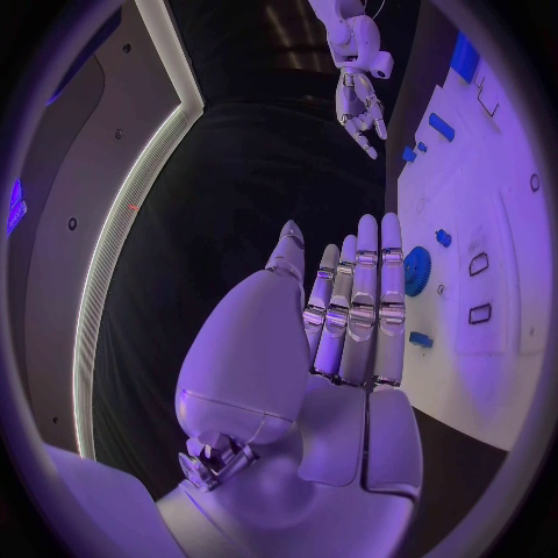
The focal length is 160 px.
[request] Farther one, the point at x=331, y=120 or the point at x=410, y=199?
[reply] the point at x=331, y=120
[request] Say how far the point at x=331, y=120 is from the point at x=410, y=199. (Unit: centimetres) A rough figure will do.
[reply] ~83 cm
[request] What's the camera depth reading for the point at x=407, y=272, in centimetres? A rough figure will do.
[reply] ~20 cm
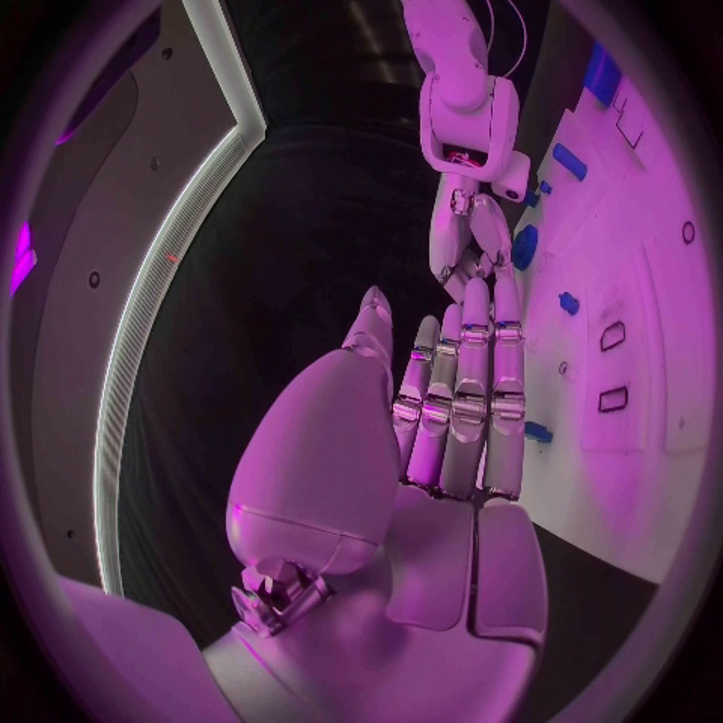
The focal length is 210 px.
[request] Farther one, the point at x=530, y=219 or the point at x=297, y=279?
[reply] the point at x=297, y=279
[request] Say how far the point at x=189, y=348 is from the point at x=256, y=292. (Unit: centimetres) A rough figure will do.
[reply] ~40 cm
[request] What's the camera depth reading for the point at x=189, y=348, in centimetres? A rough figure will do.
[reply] ~71 cm
